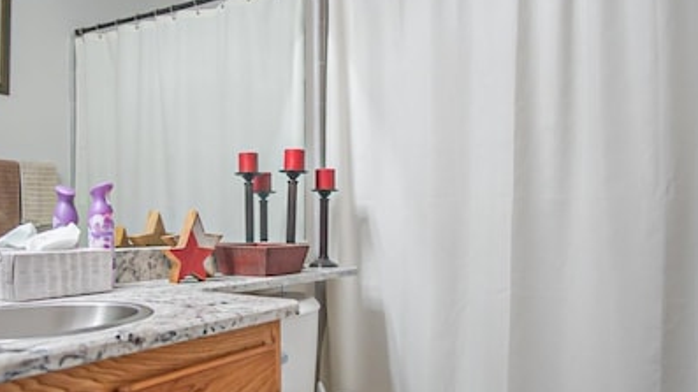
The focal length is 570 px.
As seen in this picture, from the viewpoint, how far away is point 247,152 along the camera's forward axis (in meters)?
2.01

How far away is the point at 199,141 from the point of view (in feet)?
6.16

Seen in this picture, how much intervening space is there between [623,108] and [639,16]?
0.89ft

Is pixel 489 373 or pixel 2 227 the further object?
pixel 489 373

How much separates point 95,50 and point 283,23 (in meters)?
0.82

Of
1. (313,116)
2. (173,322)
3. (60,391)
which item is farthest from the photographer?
(313,116)

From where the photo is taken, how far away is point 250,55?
81.0 inches

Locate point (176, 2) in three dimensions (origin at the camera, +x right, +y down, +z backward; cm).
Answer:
(-54, -59, -176)

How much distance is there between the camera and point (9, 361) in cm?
65

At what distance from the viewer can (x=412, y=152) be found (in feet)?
6.86

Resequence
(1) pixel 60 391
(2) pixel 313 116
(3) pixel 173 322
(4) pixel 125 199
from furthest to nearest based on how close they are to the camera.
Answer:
(2) pixel 313 116
(4) pixel 125 199
(3) pixel 173 322
(1) pixel 60 391

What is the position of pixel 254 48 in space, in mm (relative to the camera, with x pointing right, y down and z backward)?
(-348, -529, -2063)

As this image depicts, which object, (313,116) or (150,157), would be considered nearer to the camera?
(150,157)

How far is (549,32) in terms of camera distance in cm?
192

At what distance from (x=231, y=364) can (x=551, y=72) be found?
1434mm

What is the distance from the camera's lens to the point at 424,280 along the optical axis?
205 cm

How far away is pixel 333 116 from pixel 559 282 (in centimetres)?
100

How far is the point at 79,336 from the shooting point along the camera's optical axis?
78 cm

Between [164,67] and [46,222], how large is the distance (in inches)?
25.6

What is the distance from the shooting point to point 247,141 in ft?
6.66

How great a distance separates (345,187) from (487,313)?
690 mm

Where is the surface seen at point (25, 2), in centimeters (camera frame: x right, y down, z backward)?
(-76, -46, -131)

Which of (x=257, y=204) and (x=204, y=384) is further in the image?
(x=257, y=204)
